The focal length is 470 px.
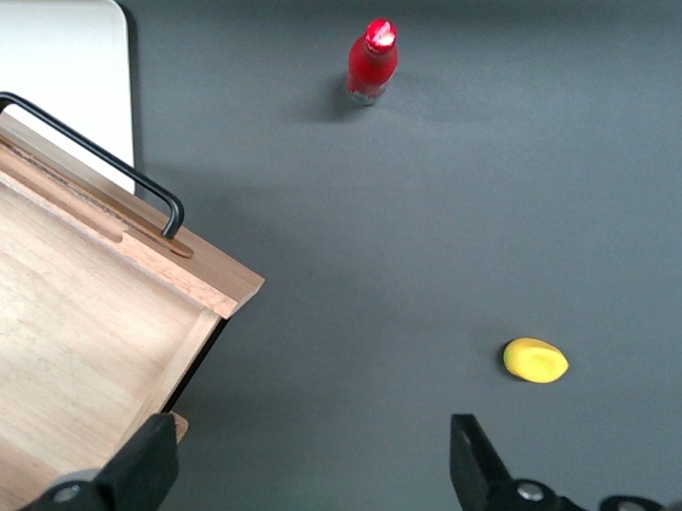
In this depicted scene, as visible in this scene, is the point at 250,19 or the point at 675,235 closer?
the point at 250,19

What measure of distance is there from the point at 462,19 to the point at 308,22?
19.6 cm

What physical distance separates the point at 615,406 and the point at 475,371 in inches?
8.48

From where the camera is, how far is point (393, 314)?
0.64m

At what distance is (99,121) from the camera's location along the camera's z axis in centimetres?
59.5

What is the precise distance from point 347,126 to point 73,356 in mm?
408

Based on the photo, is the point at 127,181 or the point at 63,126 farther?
the point at 127,181

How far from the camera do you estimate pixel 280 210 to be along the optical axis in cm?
61.8

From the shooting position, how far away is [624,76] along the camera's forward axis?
61.2 centimetres

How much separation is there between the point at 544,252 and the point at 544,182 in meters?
0.10

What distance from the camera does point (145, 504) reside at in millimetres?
119

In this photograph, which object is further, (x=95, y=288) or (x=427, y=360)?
(x=427, y=360)

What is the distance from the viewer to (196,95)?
59.8 centimetres

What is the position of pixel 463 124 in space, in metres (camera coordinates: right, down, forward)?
(0.160, -0.172, 0.613)

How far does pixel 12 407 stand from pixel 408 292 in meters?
0.46

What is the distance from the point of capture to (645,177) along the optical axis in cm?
62.9

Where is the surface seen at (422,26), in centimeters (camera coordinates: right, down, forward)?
(10.3, -29.3, 59.7)

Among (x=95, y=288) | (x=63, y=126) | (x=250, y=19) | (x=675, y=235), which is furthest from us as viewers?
(x=675, y=235)

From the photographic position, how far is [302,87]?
601 mm

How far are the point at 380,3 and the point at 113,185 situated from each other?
402 millimetres

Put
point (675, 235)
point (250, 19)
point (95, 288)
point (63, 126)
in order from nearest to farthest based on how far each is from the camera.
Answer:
point (63, 126)
point (95, 288)
point (250, 19)
point (675, 235)

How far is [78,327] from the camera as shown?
1.369 ft

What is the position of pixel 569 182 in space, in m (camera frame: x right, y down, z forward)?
(0.307, -0.098, 0.626)
